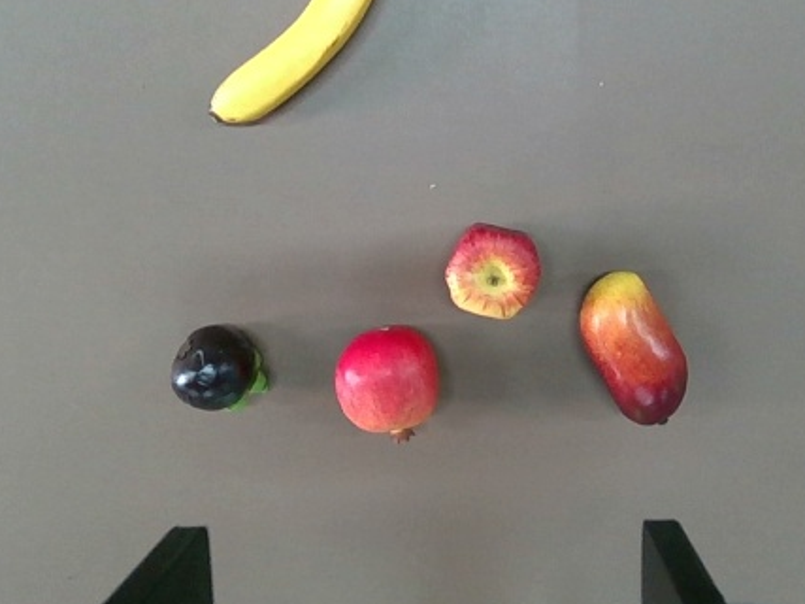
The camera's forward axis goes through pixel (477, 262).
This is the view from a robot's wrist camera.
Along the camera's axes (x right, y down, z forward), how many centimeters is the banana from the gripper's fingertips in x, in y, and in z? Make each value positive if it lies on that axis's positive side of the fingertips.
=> -11.1, -20.2, 32.7
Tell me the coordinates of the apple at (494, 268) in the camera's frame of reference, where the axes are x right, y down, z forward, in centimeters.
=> 1.2, 0.4, 50.2
